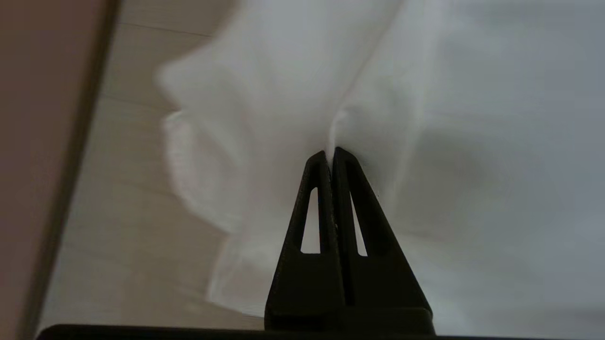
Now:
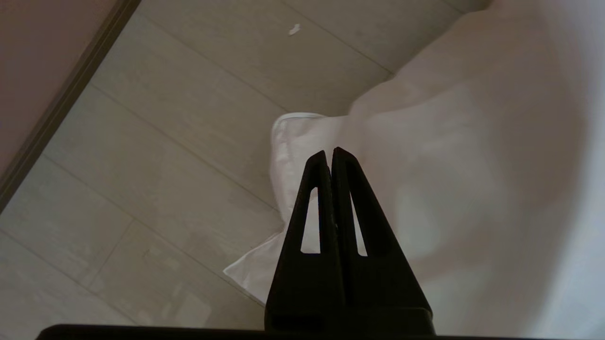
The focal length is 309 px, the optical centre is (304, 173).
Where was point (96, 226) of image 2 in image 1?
[116, 291]
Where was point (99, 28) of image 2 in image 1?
[68, 117]
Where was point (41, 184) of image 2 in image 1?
[63, 268]
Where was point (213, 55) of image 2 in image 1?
[164, 104]
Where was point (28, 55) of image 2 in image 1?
[12, 159]
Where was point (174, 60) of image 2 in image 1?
[134, 120]
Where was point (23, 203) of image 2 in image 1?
[54, 289]
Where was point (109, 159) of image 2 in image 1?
[110, 226]
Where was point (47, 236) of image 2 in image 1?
[80, 313]
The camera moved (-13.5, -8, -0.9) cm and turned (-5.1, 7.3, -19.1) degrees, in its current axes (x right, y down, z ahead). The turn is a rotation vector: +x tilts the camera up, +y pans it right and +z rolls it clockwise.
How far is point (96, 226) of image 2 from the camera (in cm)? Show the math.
Match in image 1: (116, 291)
Lens distortion: small
Without the rotation = (116, 291) rotated by (5.1, -7.3, 19.1) degrees = (36, 192)
Disparity in x = 36 - 96 = -60 px
Pixels from centre = 36 - 304 = -268 px
Depth = (focal length * move right - pixels from centre * move ahead) / disparity = (309 * (-13.5) - (-268) * (-0.9)) / (-60) = (-4171.5 - 241.2) / (-60) = -4412.7 / (-60) = 73.5 cm
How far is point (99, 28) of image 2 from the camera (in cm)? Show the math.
Match in image 1: (68, 117)
Lens distortion: small
Without the rotation = (68, 117) rotated by (5.1, -7.3, 19.1) degrees = (32, -13)
Disparity in x = 32 - 99 = -67 px
Pixels from centre = 32 - 304 = -272 px
Depth = (focal length * move right - pixels from centre * move ahead) / disparity = (309 * (-13.5) - (-272) * (-0.9)) / (-67) = (-4171.5 - 244.8) / (-67) = -4416.3 / (-67) = 65.9 cm
